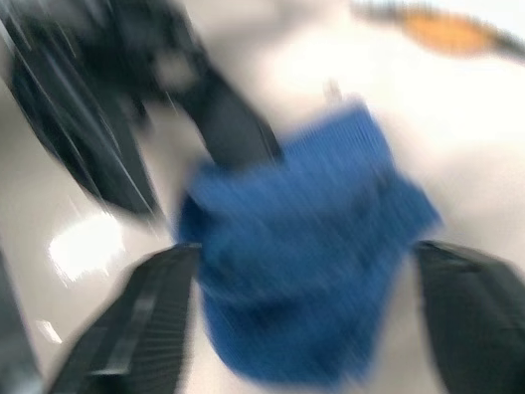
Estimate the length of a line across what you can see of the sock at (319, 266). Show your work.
Physical size ≈ 8.7 cm
Endpoints: (276, 158), (363, 373)
Size in the image = √((363 - 276)² + (373 - 158)²) = 232 px
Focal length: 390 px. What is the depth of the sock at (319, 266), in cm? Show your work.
Distance from the camera = focal length × physical size / size in the image = 390 × 8.7 / 232 = 14.6 cm
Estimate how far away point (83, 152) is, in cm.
12.7
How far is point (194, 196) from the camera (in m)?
0.16
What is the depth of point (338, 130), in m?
0.17
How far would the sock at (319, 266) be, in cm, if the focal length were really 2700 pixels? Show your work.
Distance from the camera = focal length × physical size / size in the image = 2700 × 8.7 / 232 = 101.2 cm
